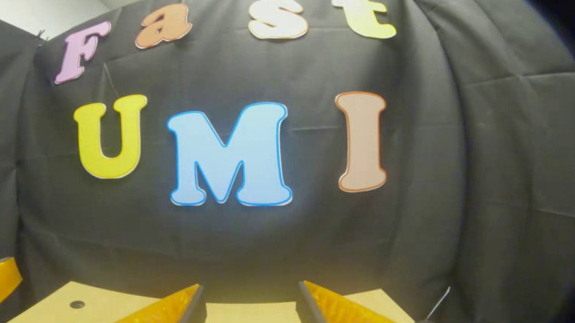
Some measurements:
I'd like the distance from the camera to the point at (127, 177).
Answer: 0.609 meters
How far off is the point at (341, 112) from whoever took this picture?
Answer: 0.654 meters
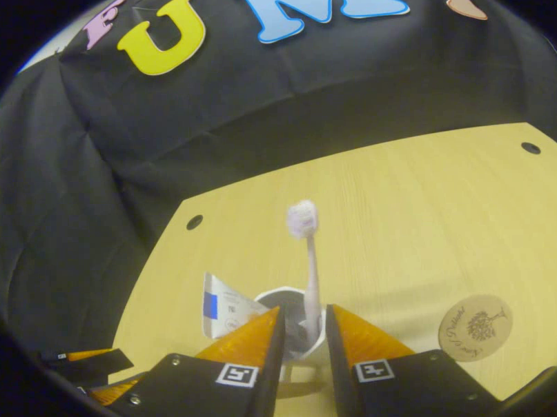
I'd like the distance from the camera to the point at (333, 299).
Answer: 0.247 meters
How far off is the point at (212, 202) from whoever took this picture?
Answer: 0.680 meters
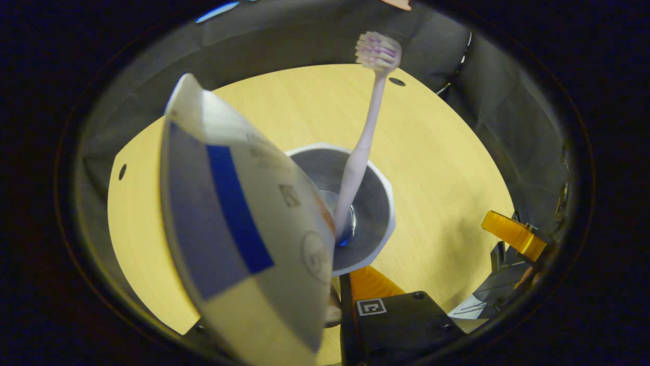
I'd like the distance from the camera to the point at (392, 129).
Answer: 0.297 meters
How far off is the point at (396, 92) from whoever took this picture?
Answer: 0.364 meters
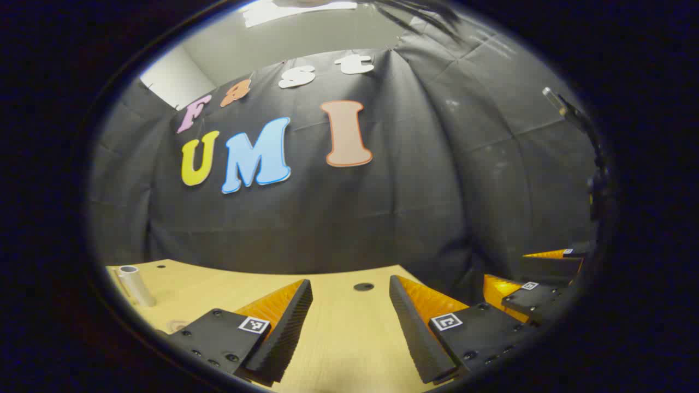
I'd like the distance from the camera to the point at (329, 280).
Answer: 0.549 meters
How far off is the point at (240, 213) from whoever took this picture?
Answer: 0.650 meters
